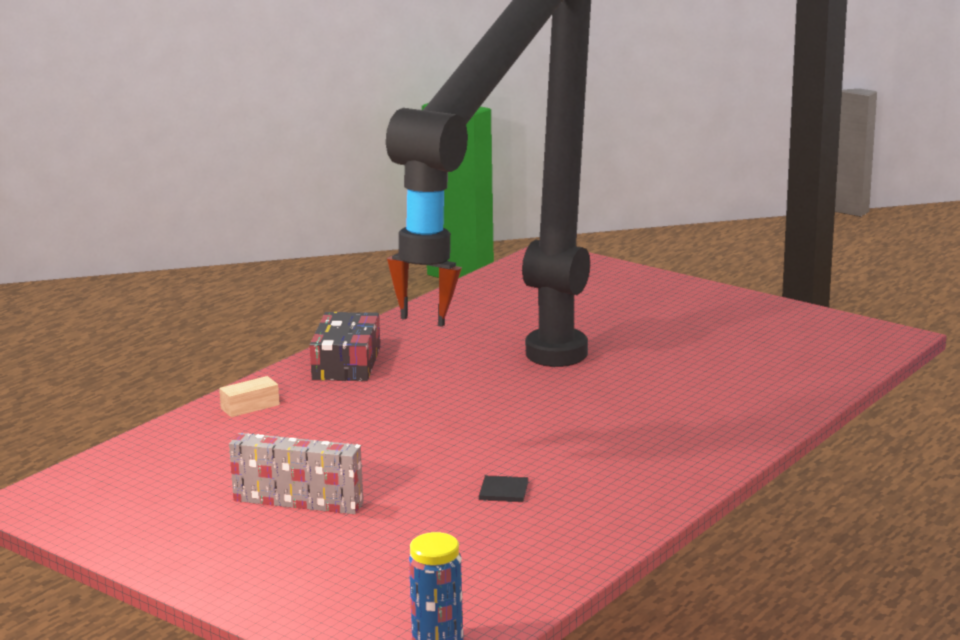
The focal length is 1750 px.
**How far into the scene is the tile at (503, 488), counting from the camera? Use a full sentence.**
In camera coordinates, the tile at (503, 488) has a depth of 2.57 meters.

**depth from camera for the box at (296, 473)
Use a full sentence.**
From the lens, the box at (296, 473) is about 2.52 meters away.

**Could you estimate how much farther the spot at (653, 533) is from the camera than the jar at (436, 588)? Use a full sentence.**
How much farther the spot at (653, 533) is than the jar at (436, 588) from the camera: 0.32 meters.

